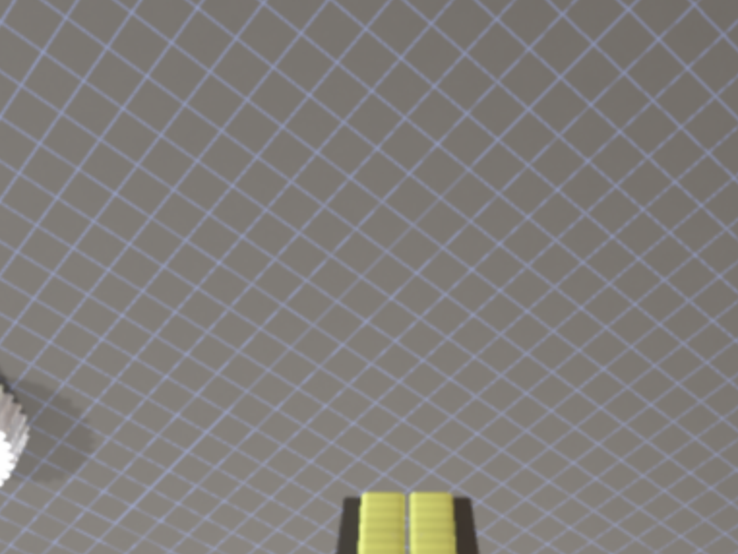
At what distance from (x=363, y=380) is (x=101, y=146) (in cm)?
10.2

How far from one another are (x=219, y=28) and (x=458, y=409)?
13.5cm

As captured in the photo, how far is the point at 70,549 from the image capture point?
0.30 m

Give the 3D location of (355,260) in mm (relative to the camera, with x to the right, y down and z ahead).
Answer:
(-4, -5, 234)

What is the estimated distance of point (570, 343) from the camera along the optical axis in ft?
0.81

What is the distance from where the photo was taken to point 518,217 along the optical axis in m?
0.23

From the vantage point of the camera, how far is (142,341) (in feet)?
0.82

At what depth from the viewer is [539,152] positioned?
0.21m

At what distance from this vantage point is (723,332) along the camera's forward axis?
0.24 metres

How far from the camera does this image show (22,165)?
220 millimetres

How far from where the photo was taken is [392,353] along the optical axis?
0.25 metres

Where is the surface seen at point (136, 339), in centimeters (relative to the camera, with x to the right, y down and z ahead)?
(-6.8, 1.8, 25.0)

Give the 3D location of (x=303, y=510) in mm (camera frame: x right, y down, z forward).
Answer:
(-22, 79, 289)

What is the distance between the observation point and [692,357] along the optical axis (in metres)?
0.25
